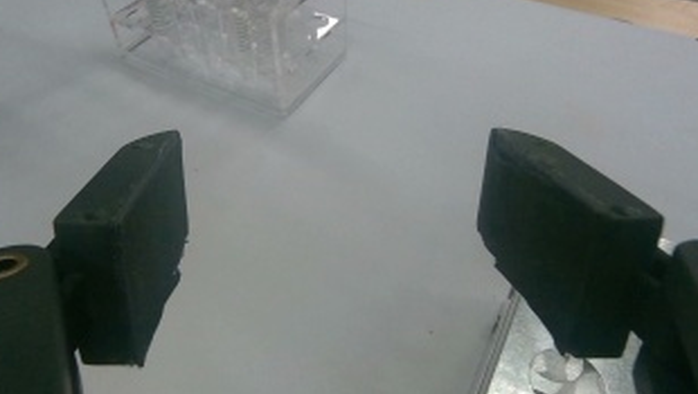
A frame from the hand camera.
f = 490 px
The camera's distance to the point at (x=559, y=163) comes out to 0.090m.
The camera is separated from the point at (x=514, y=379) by 0.137m.
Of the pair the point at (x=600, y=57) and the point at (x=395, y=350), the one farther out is the point at (x=600, y=57).
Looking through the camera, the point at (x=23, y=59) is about 0.349m away.
